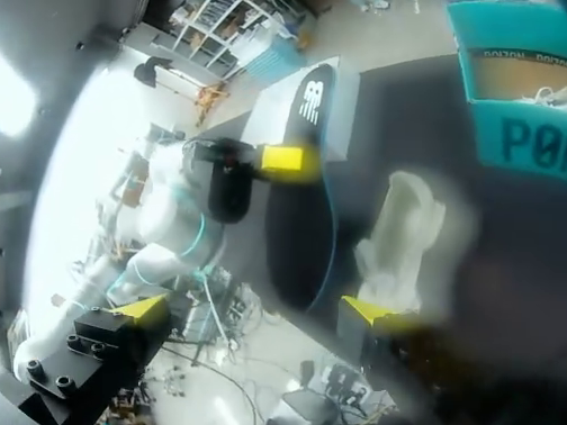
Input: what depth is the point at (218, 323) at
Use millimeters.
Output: Maybe 1888 mm.
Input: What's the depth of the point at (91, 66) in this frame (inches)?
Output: Maybe 105.6 in.
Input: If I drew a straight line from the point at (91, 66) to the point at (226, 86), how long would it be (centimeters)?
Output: I get 294.5 cm.
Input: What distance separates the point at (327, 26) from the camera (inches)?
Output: Maybe 94.2 in.
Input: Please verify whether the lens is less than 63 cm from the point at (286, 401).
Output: No.
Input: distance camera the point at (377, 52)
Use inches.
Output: It's roughly 65.2 in from the lens.
